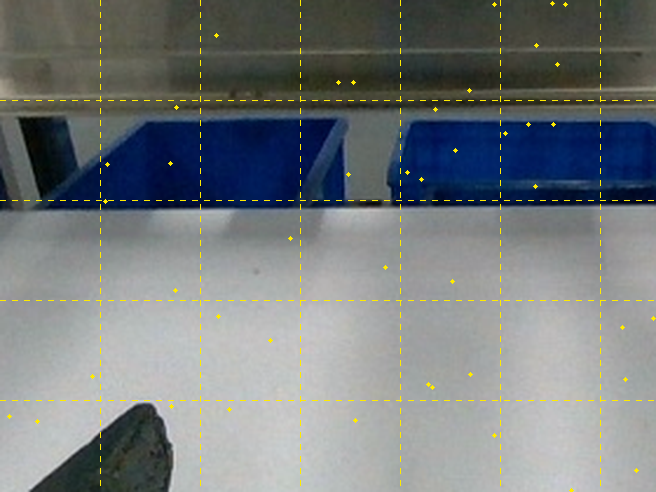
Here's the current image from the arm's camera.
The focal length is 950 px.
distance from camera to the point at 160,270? 54.1 cm
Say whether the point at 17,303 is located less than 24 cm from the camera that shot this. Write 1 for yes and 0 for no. 0
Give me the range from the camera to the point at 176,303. 51.2 cm
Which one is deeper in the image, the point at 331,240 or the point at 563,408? the point at 331,240
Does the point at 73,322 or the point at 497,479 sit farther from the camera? the point at 73,322
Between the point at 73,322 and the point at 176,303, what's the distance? 5.1 cm
